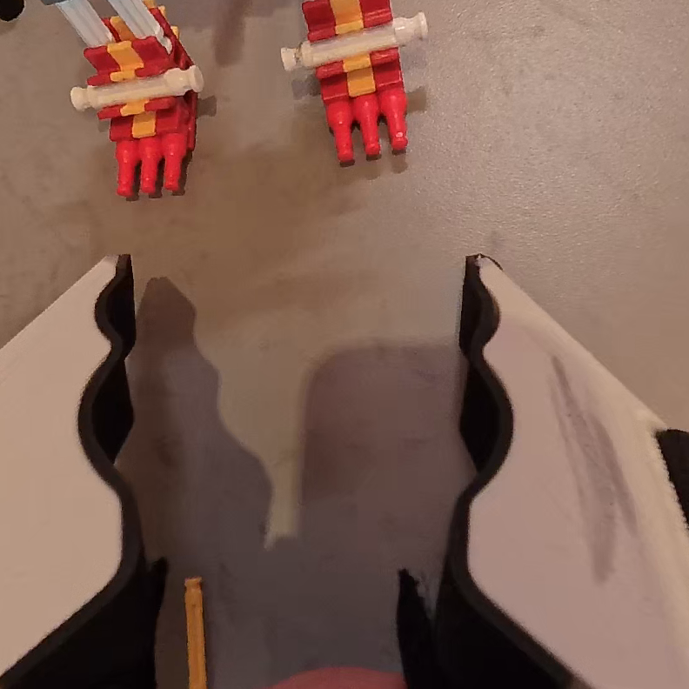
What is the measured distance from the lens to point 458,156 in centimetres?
16.4

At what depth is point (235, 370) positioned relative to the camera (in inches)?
6.32

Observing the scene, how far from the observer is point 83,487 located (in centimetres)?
8.0

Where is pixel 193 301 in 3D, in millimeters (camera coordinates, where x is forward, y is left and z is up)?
(167, 37, 10)

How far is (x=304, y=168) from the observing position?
171mm

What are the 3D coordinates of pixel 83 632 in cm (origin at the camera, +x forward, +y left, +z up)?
(6.5, 2.5, -2.7)

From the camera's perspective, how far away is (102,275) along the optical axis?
0.121 metres

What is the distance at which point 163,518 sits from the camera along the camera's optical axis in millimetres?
155

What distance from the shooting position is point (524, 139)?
0.162m

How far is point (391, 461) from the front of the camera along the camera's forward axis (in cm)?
14.9

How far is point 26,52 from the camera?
197mm
